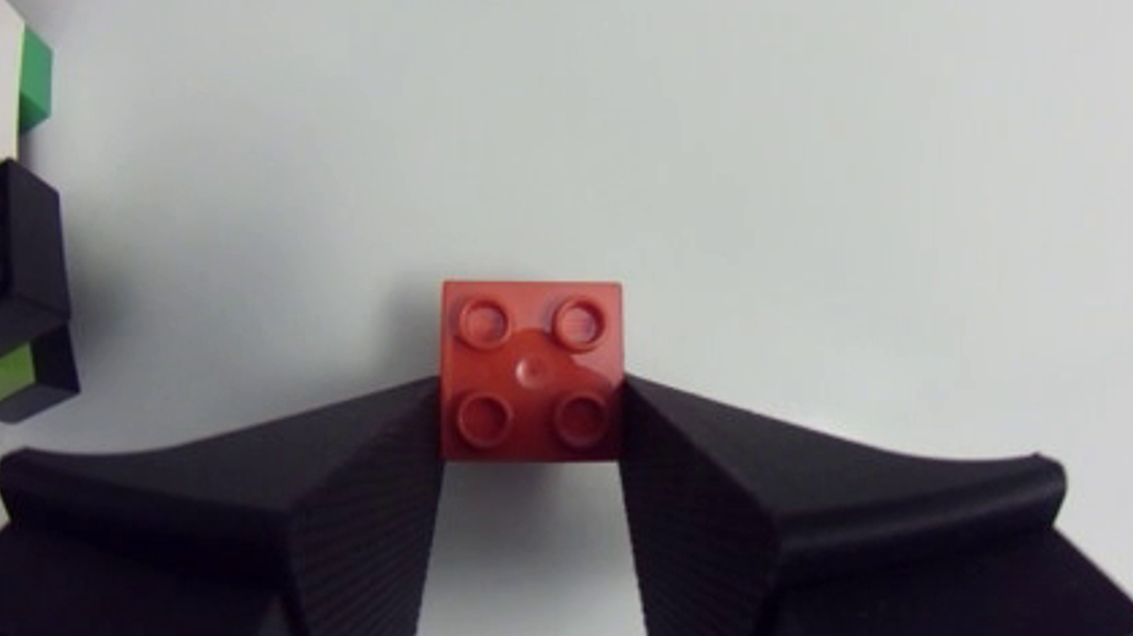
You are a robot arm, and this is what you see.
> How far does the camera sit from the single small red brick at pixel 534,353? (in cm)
10.8 cm from the camera.
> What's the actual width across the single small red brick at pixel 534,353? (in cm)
3.3 cm
